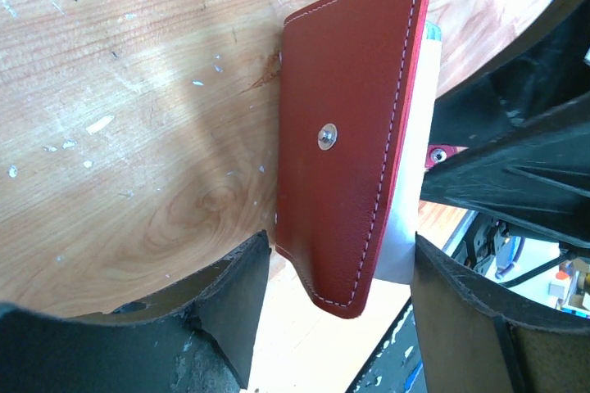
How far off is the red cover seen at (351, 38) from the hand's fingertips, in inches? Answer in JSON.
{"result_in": 3.1}

